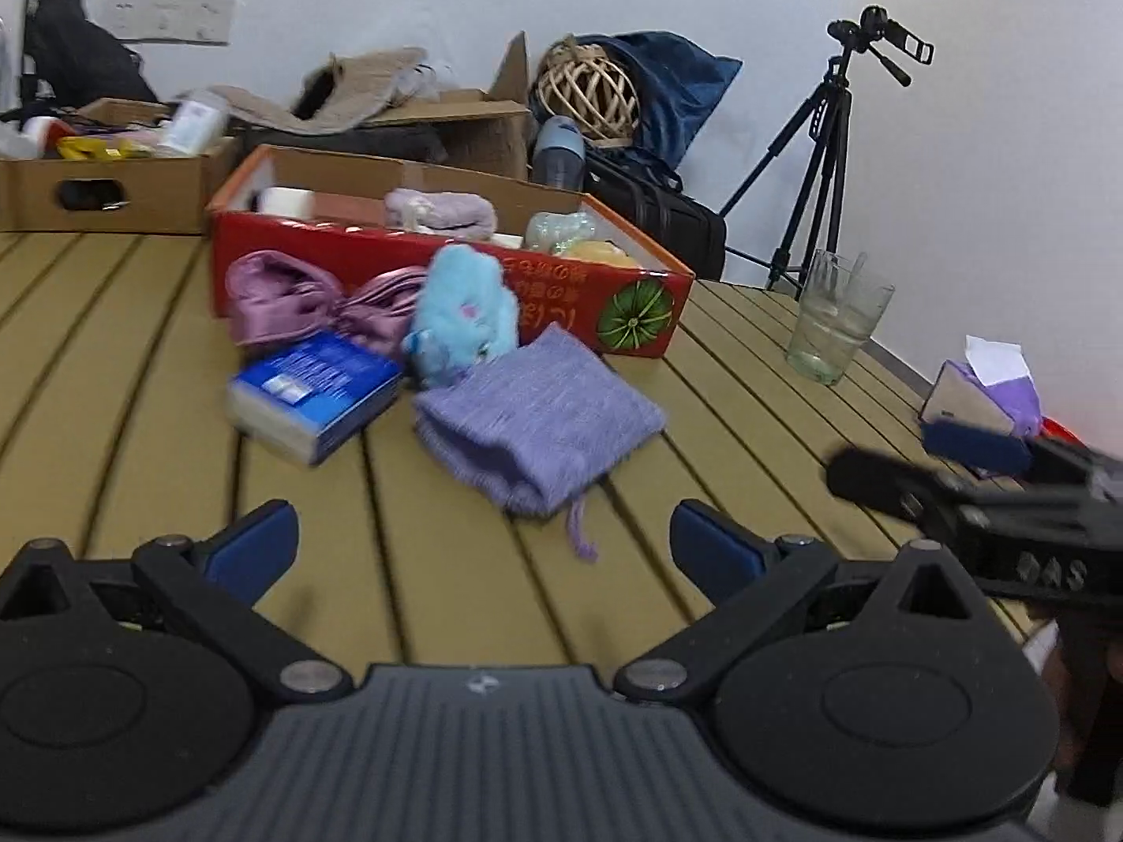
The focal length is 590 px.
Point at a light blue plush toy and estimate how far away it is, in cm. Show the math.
Location: (467, 312)
Opposite edges: (429, 268), (481, 361)
Apparent span = √((481 − 429)² + (361 − 268)²) = 107 px
Physical span ≈ 5.6 cm
Distance = focal length × physical span / apparent span = 590 × 5.6 / 107 = 30.9 cm
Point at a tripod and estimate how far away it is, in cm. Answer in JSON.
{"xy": [827, 105], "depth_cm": 96.1}
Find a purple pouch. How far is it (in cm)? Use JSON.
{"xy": [541, 419], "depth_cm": 27.3}
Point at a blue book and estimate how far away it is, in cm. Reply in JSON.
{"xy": [314, 394], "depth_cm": 25.5}
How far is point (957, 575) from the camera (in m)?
0.068
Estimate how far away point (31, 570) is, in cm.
7.0
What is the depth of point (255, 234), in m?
0.320
